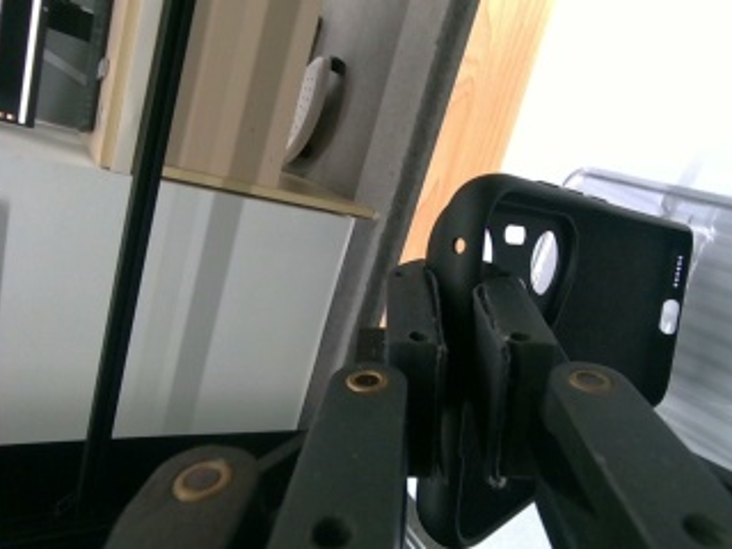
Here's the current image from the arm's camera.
Question: Work out how far the point at (424, 33) is from the camera's viewpoint. (in centimeters) Digits only.
Answer: 143.1

Question: Find the depth of the point at (14, 490). (in centimeters) Digits only.
Answer: 101.2

Question: How far back from the lens is the point at (456, 216)? (in centimeters) Digits only.
Answer: 10.7

Question: please estimate depth for the point at (170, 243)
(in centimeters) Digits only.
Answer: 123.8

Question: Let me check the distance from the point at (456, 216) to the point at (126, 195). (in centimeters) Digits only.
Answer: 118.0

Question: how far away is the point at (170, 243) from the point at (424, 33)
(in centimeters) Digits only.
Answer: 92.0

